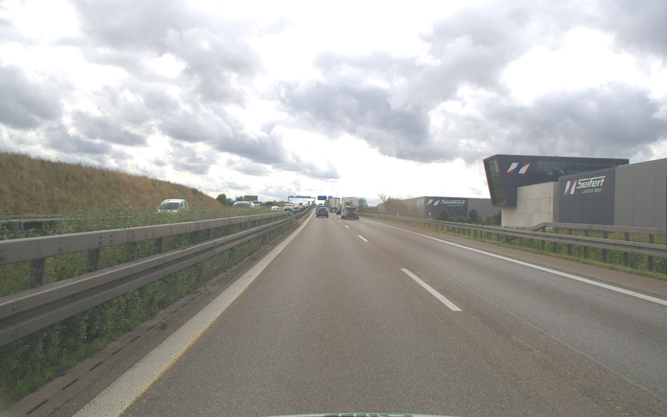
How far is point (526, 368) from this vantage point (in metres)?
5.46

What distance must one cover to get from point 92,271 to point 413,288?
6.19 metres

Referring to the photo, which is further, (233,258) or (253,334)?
(233,258)

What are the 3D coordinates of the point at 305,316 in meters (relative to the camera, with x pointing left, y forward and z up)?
(0.48, 7.92, -1.50)

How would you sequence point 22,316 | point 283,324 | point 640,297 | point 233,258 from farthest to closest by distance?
point 233,258 → point 640,297 → point 283,324 → point 22,316

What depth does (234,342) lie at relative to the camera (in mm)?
6425

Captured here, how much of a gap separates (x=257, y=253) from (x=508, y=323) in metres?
12.5

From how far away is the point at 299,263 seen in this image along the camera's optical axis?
15.4 metres

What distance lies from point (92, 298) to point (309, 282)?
6.13 meters

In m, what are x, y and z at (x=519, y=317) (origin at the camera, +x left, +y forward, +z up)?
(-2.59, 8.04, -1.54)

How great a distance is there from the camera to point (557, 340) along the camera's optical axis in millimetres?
6735

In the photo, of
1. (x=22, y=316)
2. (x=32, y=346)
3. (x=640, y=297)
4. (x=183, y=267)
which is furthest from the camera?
(x=640, y=297)

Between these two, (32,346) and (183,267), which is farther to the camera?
(183,267)

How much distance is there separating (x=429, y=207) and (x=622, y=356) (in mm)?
41567

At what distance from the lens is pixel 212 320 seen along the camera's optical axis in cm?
756

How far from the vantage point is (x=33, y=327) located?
14.6ft

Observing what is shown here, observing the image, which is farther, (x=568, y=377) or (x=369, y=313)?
(x=369, y=313)

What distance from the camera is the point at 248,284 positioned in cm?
1110

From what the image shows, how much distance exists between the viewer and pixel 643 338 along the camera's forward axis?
22.3 ft

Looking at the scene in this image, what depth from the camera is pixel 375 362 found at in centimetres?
563

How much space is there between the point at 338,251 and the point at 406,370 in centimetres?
1444

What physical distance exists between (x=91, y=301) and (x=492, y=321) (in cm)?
515

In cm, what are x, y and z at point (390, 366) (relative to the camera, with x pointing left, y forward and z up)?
(-52, 560, -153)
